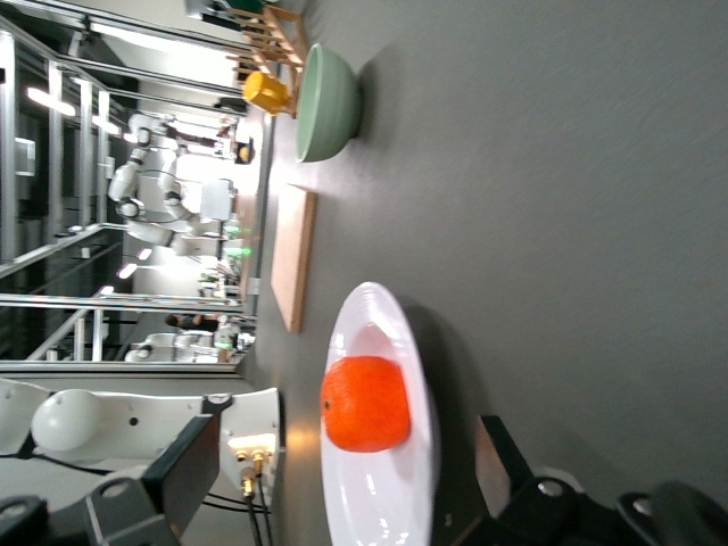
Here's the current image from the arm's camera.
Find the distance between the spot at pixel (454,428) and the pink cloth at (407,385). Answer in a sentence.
I can't see the pink cloth here.
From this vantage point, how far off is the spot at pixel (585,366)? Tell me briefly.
Maybe 0.175 m.
